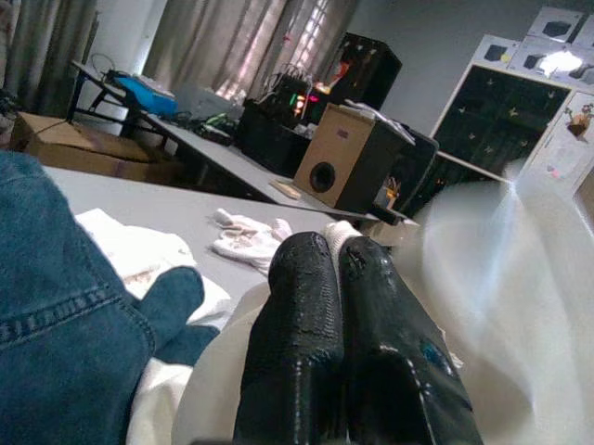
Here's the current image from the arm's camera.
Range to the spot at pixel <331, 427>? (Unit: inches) 2.4 inches
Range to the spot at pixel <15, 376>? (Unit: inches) 5.6 inches
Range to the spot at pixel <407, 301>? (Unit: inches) 2.7 inches
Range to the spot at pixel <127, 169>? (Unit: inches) 50.0 inches
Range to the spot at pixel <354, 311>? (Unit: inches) 2.6 inches
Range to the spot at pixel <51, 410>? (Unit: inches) 6.1 inches
